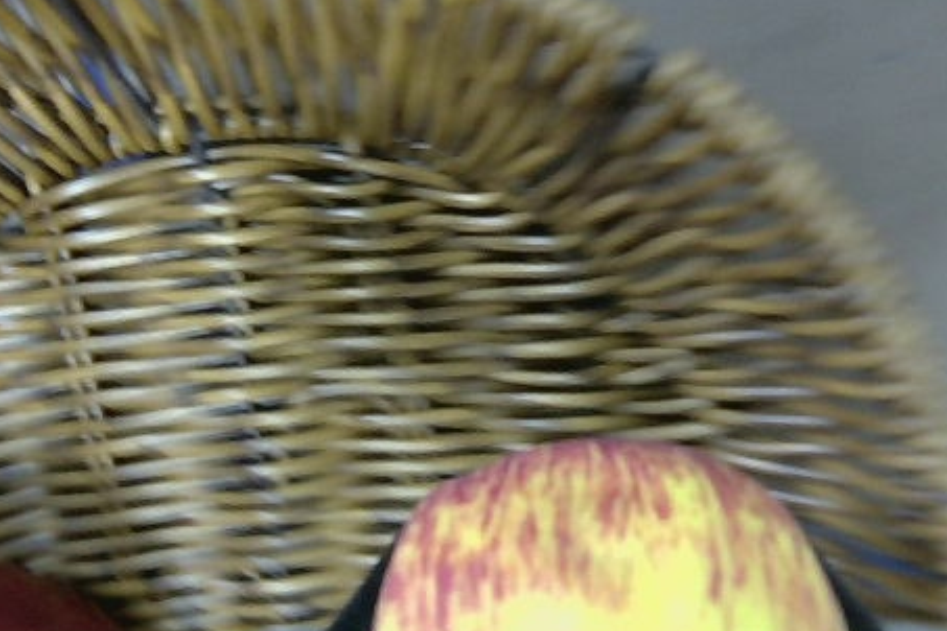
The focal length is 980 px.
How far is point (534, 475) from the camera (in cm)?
12.7
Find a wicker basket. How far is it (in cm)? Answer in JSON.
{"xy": [245, 220], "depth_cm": 19.3}
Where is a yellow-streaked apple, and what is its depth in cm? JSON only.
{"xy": [592, 596], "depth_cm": 11.0}
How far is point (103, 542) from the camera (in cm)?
21.2
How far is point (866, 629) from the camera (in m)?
0.120
